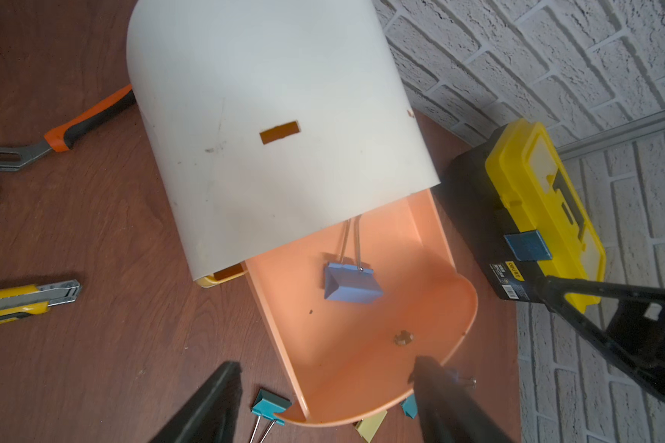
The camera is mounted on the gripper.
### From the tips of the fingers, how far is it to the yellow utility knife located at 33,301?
Distance is 32.4 centimeters.

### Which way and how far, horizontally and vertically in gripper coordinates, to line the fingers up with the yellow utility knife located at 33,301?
Move the gripper 28.6 centimeters left and 8.7 centimeters down.

